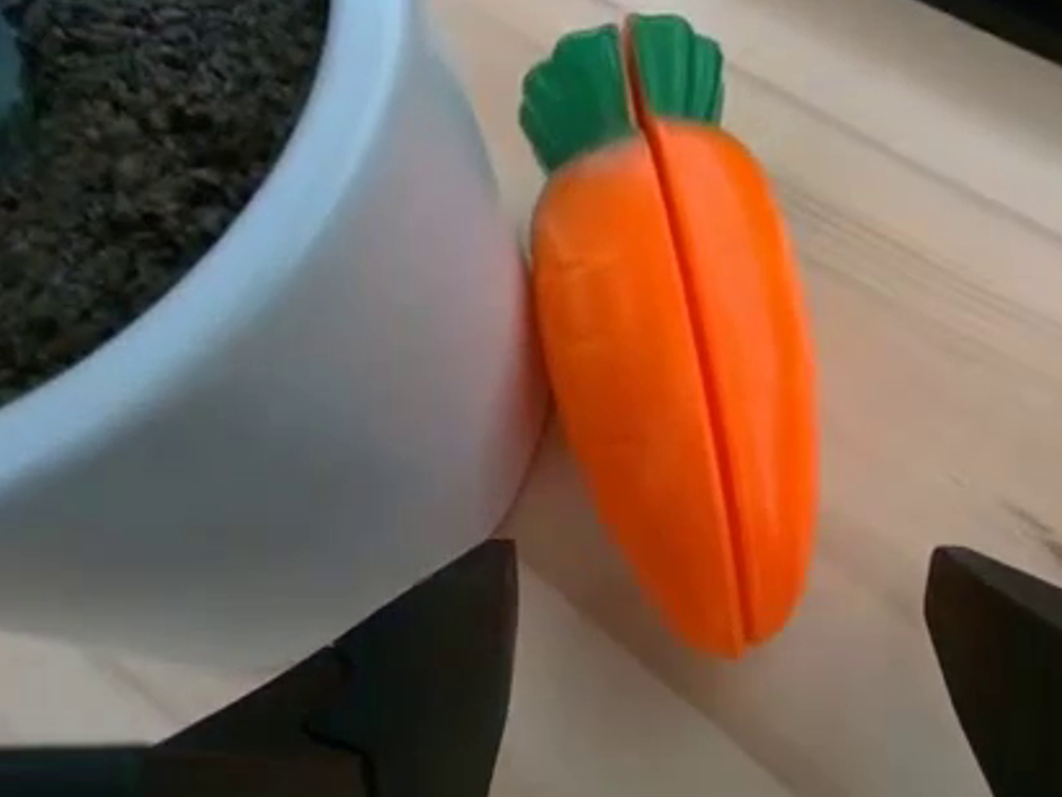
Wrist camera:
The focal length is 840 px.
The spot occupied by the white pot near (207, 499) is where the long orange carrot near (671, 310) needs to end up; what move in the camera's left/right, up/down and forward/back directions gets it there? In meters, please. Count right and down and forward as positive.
-0.041, 0.021, -0.032
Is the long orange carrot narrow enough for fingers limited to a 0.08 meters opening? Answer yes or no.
yes
